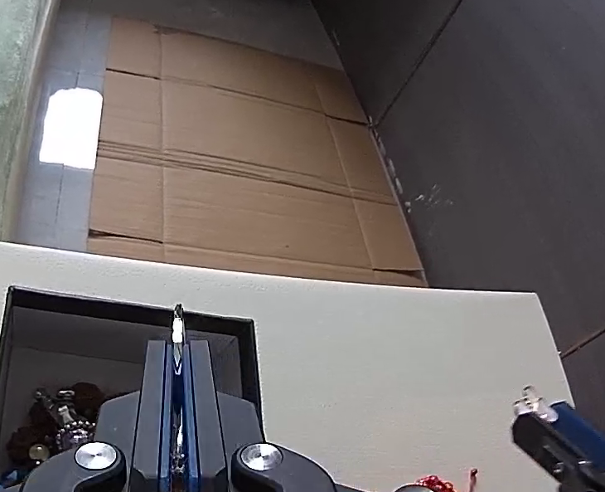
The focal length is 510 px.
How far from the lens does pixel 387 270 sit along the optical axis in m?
1.045

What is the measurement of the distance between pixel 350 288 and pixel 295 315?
5.1cm

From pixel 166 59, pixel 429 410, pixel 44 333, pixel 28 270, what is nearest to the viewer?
pixel 44 333

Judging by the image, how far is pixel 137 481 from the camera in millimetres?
71

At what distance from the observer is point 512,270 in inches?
34.79

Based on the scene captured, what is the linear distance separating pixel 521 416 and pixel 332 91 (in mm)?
1234

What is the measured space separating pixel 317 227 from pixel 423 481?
76.7 cm

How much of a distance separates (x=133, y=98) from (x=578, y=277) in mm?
924

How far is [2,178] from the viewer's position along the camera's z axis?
331mm

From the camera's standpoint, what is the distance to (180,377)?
104 mm

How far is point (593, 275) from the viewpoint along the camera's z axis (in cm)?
72.5

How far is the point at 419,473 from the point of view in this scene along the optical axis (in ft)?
0.936

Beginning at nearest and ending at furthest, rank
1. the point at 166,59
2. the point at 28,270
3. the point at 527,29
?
the point at 28,270, the point at 527,29, the point at 166,59

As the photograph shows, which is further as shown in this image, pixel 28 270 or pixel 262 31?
pixel 262 31

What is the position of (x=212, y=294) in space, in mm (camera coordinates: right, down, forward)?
(-51, 28, 288)

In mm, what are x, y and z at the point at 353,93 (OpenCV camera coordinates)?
(158, -427, 1410)

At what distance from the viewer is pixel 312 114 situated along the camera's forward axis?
1253mm

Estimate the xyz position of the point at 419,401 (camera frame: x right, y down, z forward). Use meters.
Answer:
(0.079, 0.099, 0.316)

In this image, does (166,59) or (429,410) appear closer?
(429,410)

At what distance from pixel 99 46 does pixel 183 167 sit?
1.332ft

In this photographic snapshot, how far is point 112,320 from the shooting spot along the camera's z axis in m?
0.200

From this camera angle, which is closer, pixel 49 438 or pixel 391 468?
pixel 49 438

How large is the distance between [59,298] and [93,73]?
0.967 meters
